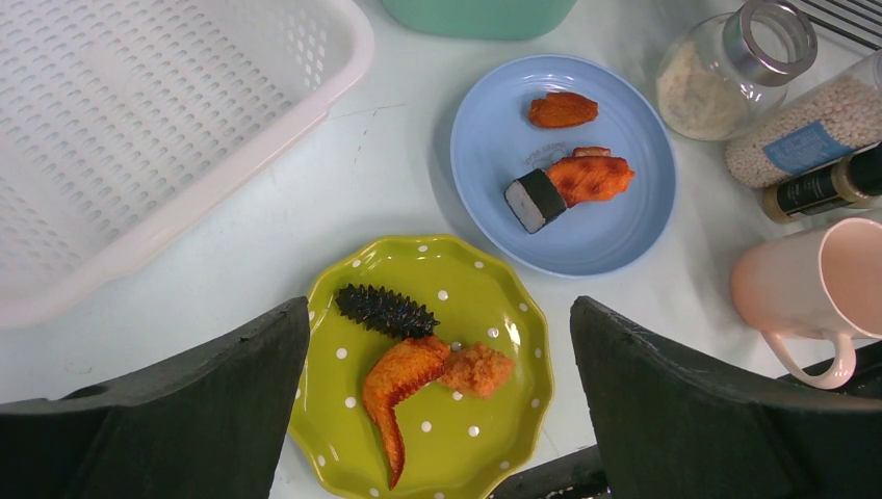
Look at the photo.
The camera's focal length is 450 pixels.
In the camera image, which side of the jar seen at column 825, row 125, left or right, is the one farther from the gripper? Right
Would you agree or disagree with calling it a mistake to say the bottle seen at column 844, row 184 is left of the gripper from the camera's view? Agree
